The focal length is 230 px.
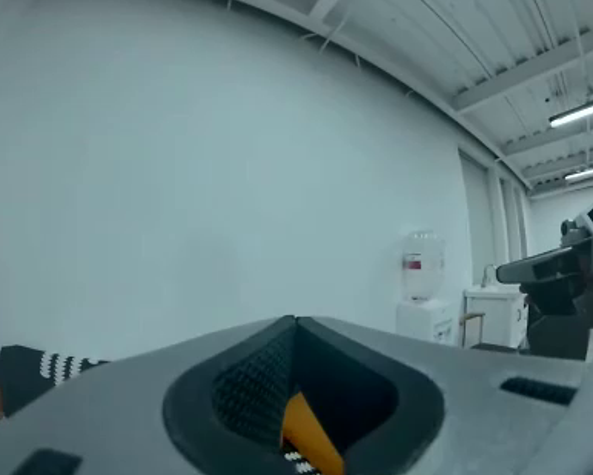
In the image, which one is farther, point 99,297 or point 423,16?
point 423,16

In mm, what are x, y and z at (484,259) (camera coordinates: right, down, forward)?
(2673, 378, 2831)

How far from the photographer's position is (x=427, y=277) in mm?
1407

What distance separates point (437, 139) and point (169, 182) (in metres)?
2.486

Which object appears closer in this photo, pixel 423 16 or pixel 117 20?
pixel 117 20

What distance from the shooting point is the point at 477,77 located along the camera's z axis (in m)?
1.697

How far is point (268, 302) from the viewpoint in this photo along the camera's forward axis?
3.618 feet

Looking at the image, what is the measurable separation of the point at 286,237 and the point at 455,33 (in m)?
2.135

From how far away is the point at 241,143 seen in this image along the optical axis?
1.097 m

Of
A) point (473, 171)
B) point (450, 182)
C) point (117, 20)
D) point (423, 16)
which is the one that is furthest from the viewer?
point (473, 171)

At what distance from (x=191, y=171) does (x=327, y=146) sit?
0.829m

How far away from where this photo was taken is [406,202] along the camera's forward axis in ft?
5.545

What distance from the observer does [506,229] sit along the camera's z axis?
10.143 ft

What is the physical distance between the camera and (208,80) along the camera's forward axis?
102.1 centimetres

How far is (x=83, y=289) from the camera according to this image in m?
0.729

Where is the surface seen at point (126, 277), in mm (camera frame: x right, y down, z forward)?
(-681, 179, 818)

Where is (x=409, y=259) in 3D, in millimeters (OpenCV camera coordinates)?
(759, 157, 1496)

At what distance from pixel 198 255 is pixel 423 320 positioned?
133.1 cm

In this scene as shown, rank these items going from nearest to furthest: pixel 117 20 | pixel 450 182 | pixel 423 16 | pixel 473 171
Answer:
1. pixel 117 20
2. pixel 423 16
3. pixel 450 182
4. pixel 473 171

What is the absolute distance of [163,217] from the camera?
90.5cm

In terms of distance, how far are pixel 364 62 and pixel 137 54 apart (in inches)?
70.08

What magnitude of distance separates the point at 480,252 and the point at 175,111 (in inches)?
145.27
